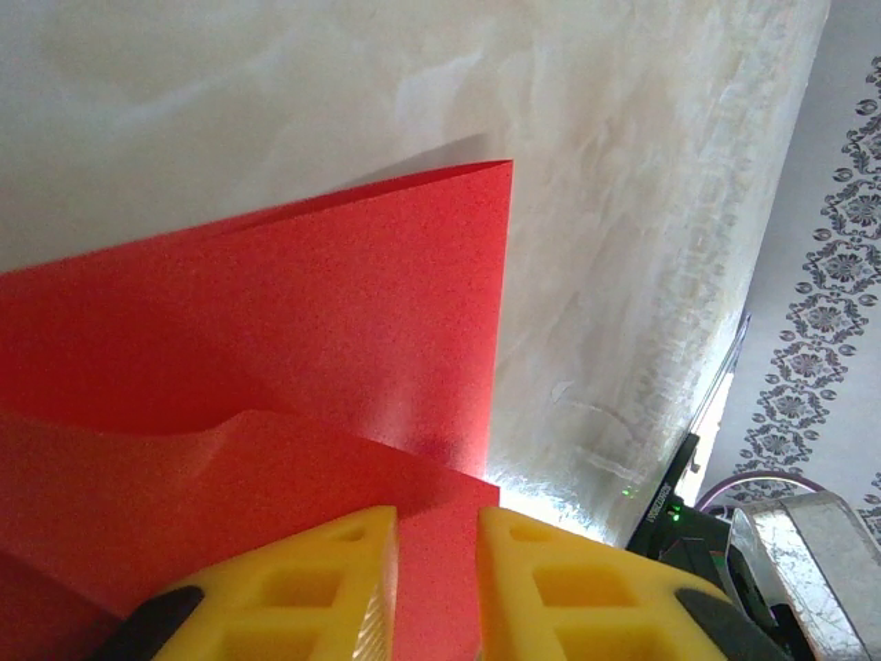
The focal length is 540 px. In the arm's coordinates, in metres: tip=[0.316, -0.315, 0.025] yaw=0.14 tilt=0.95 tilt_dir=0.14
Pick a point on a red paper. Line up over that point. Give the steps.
Red paper: at (340, 309)
Spot straight below the gripper: (412, 519)
Gap right in the image ≈ -0.009 m
Gap up in the image ≈ 0.043 m
Image right, in the arm's axes = (cos(yaw), sin(yaw)) = (cos(0.14), sin(0.14)) = (0.990, 0.140)
Image up, in the arm's axes = (-sin(yaw), cos(yaw)) = (-0.140, 0.990)
Move = gap right × image right + gap up × image up = -0.009 × (0.990, 0.140) + 0.043 × (-0.140, 0.990) = (-0.015, 0.041) m
New position = tip + move = (0.316, -0.315) + (-0.015, 0.041) = (0.301, -0.274) m
Distance to move = √((-0.015)² + 0.041²) = 0.044 m
Lined up before moving (within 0.02 m)? 0.044 ≥ 0.02, so no
